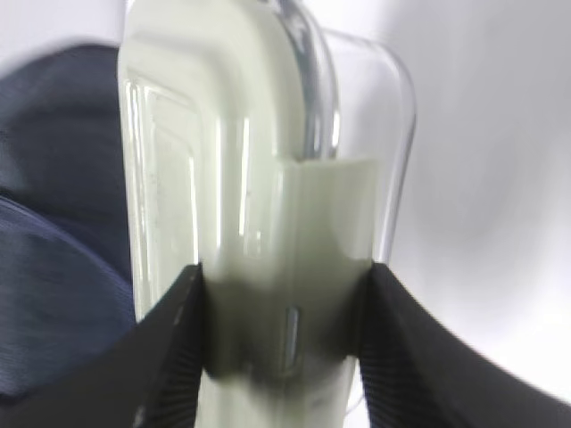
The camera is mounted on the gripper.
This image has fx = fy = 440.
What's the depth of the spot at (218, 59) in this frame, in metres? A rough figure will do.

Approx. 0.10 metres.

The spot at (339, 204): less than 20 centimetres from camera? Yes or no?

Yes.

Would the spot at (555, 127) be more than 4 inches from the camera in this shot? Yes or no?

Yes.

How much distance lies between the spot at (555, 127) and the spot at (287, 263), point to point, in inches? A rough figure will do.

Approx. 5 inches.

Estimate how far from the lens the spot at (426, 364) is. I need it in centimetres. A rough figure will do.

Approx. 7 centimetres.

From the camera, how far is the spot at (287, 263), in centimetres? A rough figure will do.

Approx. 9 centimetres.

